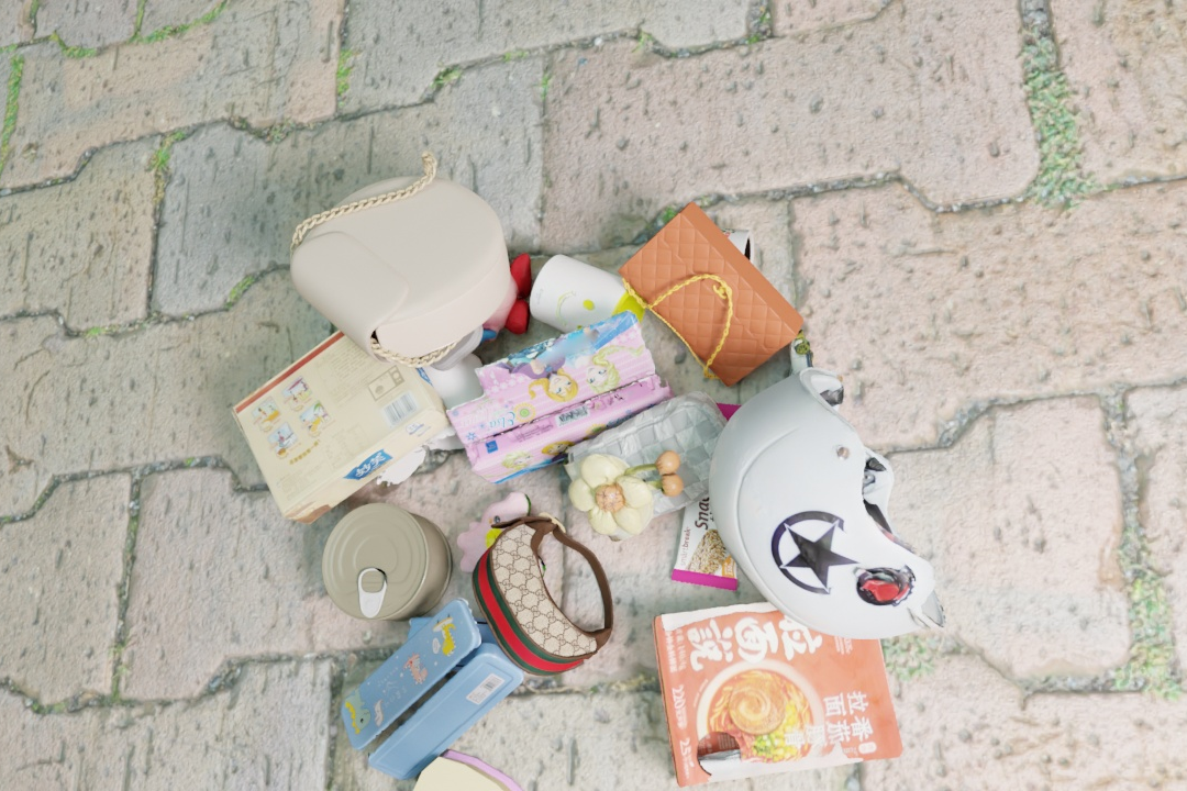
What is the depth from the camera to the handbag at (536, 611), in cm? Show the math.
Edges: (542, 514), (542, 675)
True size across the view ≈ 16.7 cm
Size in the image = 675 − 514 = 161 px
Focal length ≈ 1010 px
Distance from the camera = focal length × true size ÷ size in the image = 1010 × 16.7 ÷ 161 = 104.8 cm
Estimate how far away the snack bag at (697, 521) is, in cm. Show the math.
Edges: (716, 403), (715, 588)
True size across the view ≈ 19.7 cm
Size in the image = √((716 − 715)² + (588 − 403)²) = 185 px
Distance from the camera = focal length × true size ÷ size in the image = 1010 × 19.7 ÷ 185 = 107.6 cm
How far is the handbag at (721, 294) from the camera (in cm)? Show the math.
Edges: (655, 234), (769, 359)
True size across the view ≈ 17.6 cm
Size in the image = √((769 − 655)² + (359 − 234)²) = 169 px
Distance from the camera = focal length × true size ÷ size in the image = 1010 × 17.6 ÷ 169 = 105.2 cm
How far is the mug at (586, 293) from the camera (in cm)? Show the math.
Edges: (534, 277), (641, 318)
True size across the view ≈ 12.9 cm
Size in the image = √((641 − 534)² + (318 − 277)²) = 115 px
Distance from the camera = focal length × true size ÷ size in the image = 1010 × 12.9 ÷ 115 = 113.3 cm
